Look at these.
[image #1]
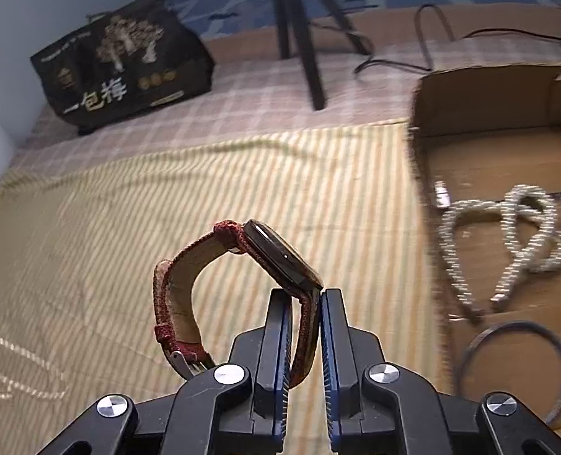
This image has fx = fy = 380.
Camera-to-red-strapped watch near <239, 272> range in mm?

283 millimeters

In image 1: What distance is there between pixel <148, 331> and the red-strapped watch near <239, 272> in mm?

86 millimeters

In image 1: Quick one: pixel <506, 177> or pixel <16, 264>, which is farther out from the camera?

pixel <16, 264>

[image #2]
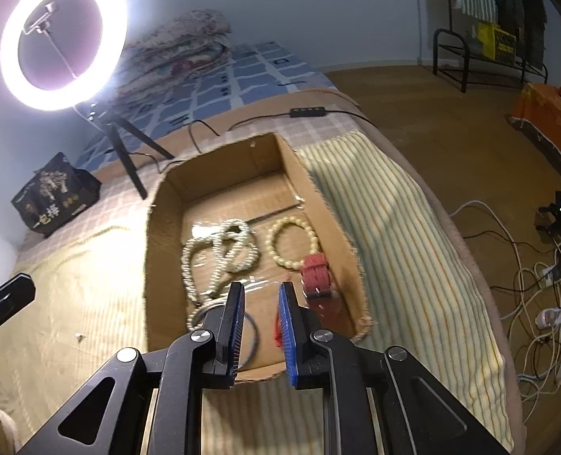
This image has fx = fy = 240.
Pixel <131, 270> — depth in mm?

287 millimeters

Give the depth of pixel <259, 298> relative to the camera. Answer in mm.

227 millimeters

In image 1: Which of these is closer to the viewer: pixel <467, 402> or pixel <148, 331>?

pixel <467, 402>

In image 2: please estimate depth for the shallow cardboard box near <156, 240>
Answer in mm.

240 millimeters

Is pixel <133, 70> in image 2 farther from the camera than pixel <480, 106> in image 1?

yes

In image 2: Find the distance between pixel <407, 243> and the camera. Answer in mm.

234 millimeters

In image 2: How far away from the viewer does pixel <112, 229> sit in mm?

345 millimeters

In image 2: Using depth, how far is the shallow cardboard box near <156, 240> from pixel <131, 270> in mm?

95 millimeters

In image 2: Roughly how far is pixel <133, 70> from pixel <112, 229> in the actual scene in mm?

910 millimeters

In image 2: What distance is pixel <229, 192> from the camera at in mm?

325 millimeters

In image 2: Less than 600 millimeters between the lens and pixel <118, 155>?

yes

